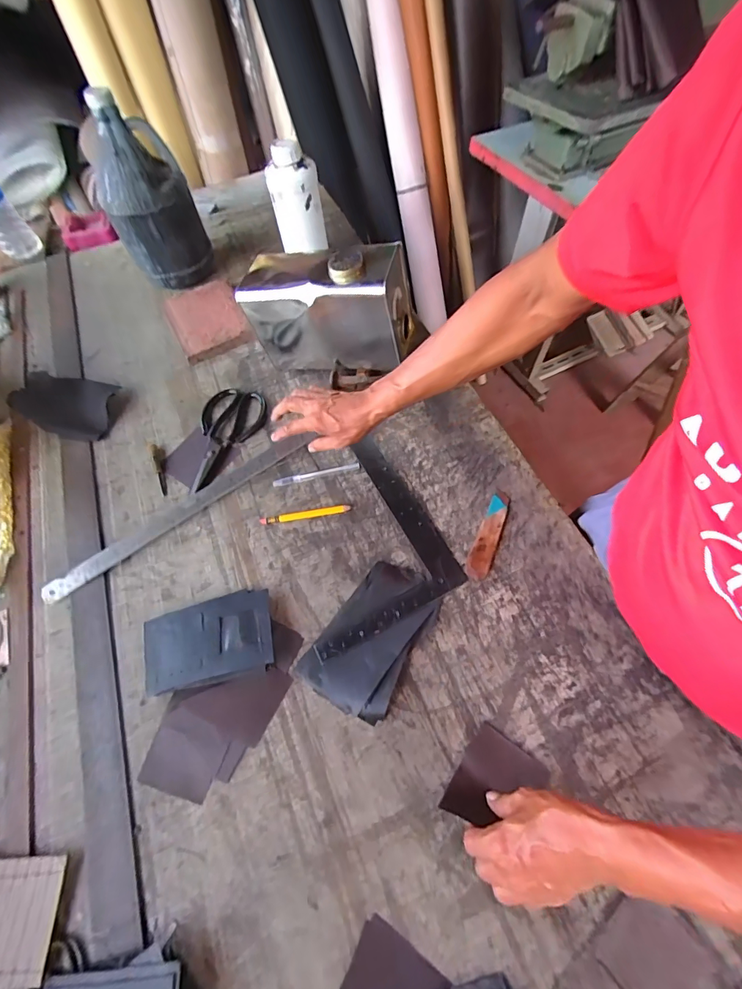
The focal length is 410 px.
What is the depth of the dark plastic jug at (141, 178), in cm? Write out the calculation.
Opposite edges: (85, 89), (195, 287)
Real size parallel to the image plane ≈ 40.8 cm
Apparent size = sqrt((195 - 85)^2 + (287 - 89)^2) = 227 px
Distance from the camera = focal length * real size / apparent size = 410 * 40.8 / 227 = 73.7 cm
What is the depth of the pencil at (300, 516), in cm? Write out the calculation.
Opposite edges: (260, 522), (351, 507)
Real size parallel to the image plane ≈ 13.1 cm
Apparent size = sqrt((351 - 260)^2 + (522 - 507)^2) = 92 px
Distance from the camera = focal length * real size / apparent size = 410 * 13.1 / 92 = 58.4 cm
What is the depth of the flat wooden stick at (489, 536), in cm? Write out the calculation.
Opposite edges: (502, 492), (473, 579)
Real size parallel to the image plane ≈ 12.2 cm
Apparent size = sqrt((502 - 473)^2 + (579 - 492)^2) = 92 px
Distance from the camera = focal length * real size / apparent size = 410 * 12.2 / 92 = 54.4 cm
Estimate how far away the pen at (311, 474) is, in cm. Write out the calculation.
Opposite edges: (272, 484), (360, 465)
Real size parallel to the image plane ≈ 13.3 cm
Apparent size = sqrt((360 - 272)^2 + (484 - 465)^2) = 90 px
Distance from the camera = focal length * real size / apparent size = 410 * 13.3 / 90 = 60.6 cm
